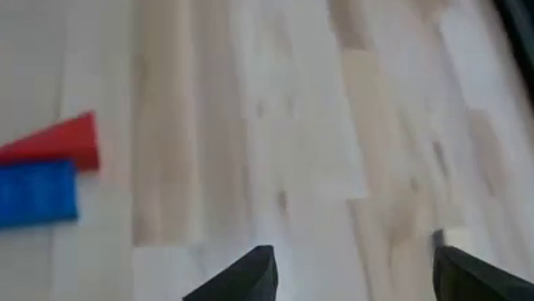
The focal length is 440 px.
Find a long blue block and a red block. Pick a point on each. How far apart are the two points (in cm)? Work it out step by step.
Long blue block: at (2, 196), depth: about 23.8 cm
Red block: at (65, 141), depth: about 25.4 cm
Offset across the image: about 4.1 cm
Depth offset = 25.4 - 23.8 = 1.6 cm
Distance = sqrt(offset across the image^2 + depth offset^2) = sqrt(4.1^2 + 1.6^2) = 4.4 cm
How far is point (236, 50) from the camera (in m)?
0.36
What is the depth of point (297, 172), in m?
0.33
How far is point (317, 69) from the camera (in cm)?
38.3
